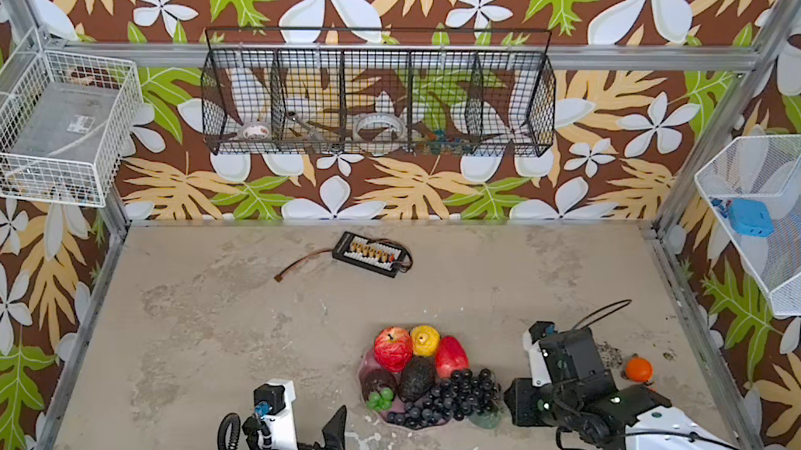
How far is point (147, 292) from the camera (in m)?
1.107
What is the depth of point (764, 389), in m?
0.964
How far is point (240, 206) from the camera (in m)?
1.238
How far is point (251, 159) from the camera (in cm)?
114.1
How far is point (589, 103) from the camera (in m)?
1.039
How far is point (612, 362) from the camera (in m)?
1.017
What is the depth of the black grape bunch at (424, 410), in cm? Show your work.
Endpoints: (393, 410), (454, 410)
Physical size ≈ 10.0 cm
Size in pixels = 454 - 393 = 61 px
Focal length ≈ 570 px
Depth = focal length × physical size / size in pixels = 570 × 10.0 / 61 = 93.4 cm
